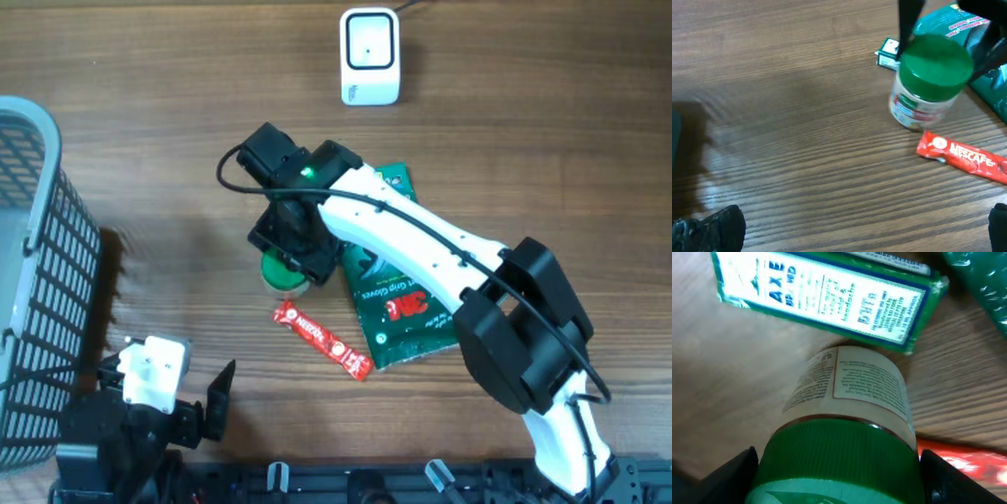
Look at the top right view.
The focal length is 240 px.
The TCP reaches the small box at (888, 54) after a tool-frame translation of 2.5 cm right, 2.8 cm up and 24.9 cm forward.
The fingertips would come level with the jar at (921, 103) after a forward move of 14.7 cm.
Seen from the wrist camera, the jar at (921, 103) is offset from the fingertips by 5.1 cm right.
